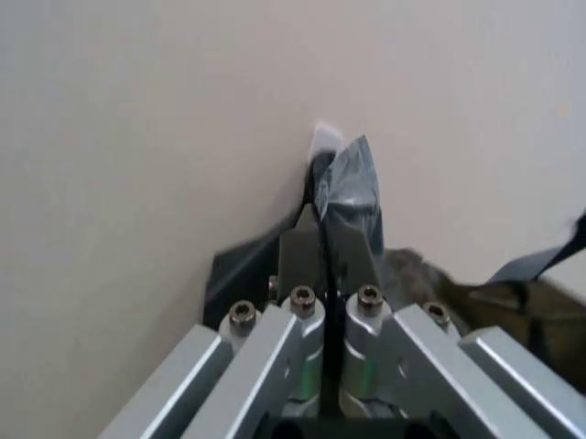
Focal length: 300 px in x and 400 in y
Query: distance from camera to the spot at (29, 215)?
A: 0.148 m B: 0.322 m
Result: B
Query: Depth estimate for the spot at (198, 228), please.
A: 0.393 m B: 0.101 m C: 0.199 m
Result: A
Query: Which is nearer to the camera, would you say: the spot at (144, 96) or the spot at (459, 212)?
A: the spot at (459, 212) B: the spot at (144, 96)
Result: B
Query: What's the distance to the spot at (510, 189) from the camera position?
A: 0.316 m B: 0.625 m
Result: B
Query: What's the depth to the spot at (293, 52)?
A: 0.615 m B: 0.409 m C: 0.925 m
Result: B
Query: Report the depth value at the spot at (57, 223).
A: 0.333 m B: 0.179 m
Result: A
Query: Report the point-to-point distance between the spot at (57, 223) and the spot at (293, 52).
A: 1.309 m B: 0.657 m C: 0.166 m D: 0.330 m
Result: D
